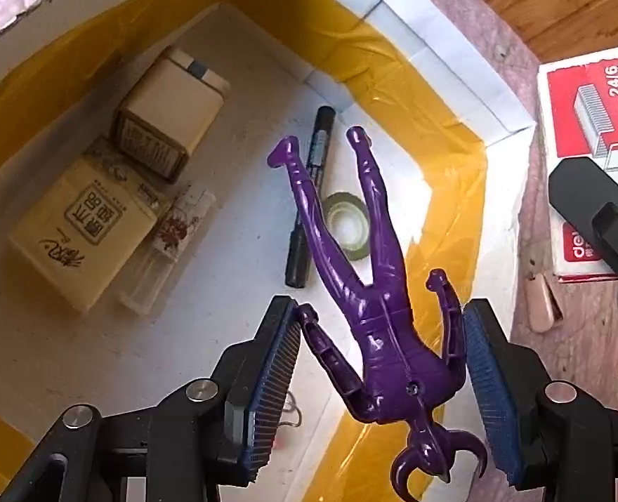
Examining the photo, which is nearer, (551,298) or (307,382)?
(307,382)

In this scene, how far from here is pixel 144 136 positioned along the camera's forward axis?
0.20 metres

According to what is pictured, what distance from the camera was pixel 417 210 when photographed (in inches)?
12.50

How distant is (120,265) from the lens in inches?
7.82

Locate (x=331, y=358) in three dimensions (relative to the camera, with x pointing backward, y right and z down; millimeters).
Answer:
(-121, 6, 31)

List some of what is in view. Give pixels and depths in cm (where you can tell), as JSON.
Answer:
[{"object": "small clear tube", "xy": [166, 251]}, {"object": "tape roll", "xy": [345, 222], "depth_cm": 29.3}, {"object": "staple box", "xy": [602, 124], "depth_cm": 10.6}, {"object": "black marker", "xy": [297, 258], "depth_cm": 26.1}]

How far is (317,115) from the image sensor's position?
302mm

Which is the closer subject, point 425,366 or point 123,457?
point 123,457

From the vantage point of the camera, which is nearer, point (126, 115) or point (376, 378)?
point (376, 378)

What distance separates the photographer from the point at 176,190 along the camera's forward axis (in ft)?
0.79

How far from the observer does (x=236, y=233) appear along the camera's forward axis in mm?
256

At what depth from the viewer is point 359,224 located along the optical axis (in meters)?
0.30

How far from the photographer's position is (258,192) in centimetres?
27.0

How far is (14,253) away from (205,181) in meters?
0.12

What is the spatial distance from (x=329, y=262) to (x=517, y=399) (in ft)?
0.23

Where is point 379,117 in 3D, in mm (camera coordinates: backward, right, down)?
(-304, 51, -97)

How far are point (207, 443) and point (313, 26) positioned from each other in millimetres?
265

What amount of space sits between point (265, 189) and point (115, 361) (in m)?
0.14
